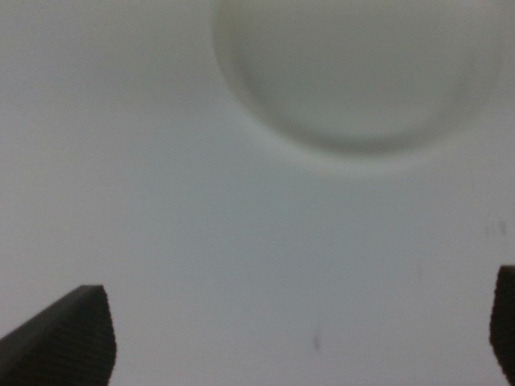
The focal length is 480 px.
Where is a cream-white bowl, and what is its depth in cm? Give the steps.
Pixel: (354, 70)
Endpoints: (229, 84), (491, 84)
Span in pixels = 491 - 229 = 262 px
True span ≈ 16.4 cm
Depth = focal length · true span / span in pixels = 480 · 16.4 / 262 = 30.0 cm
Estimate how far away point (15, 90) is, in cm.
29.4
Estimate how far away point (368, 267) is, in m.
0.285
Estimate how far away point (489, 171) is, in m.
0.297
